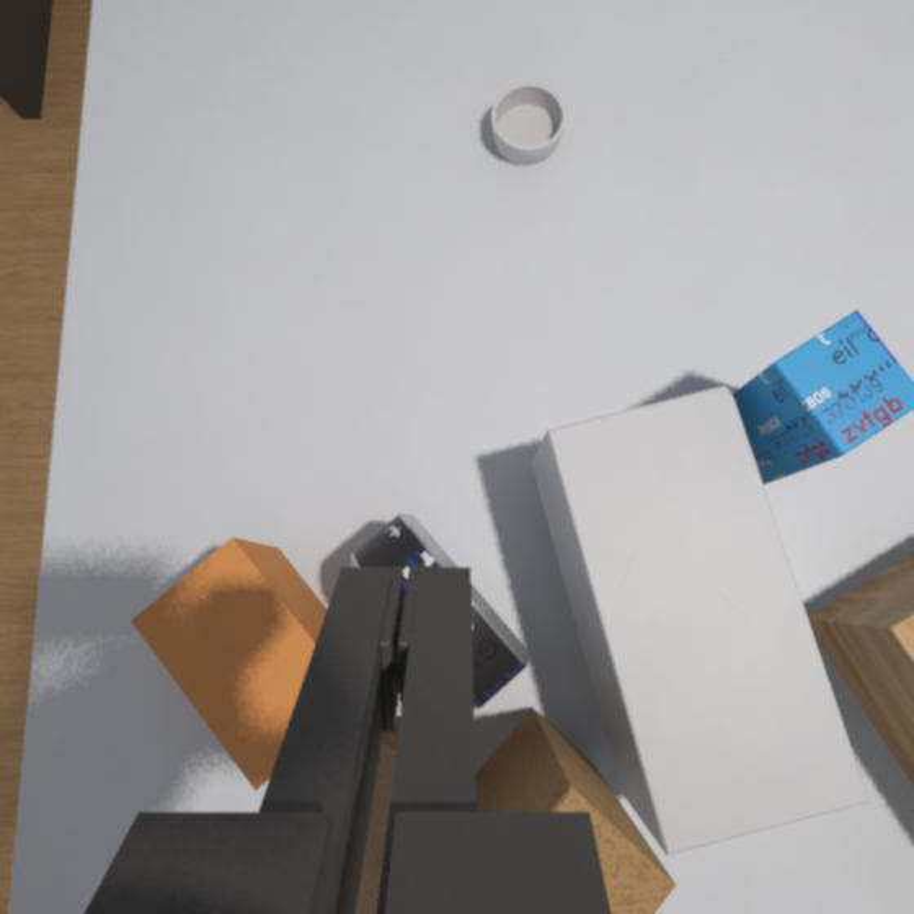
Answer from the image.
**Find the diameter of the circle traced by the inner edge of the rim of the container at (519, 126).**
3.5 cm

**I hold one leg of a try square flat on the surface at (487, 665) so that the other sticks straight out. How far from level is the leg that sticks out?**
47 deg

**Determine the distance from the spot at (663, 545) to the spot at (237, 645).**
17.1 cm

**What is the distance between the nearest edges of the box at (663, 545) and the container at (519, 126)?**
15.9 cm

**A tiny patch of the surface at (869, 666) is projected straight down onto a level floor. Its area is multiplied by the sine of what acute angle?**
0 deg

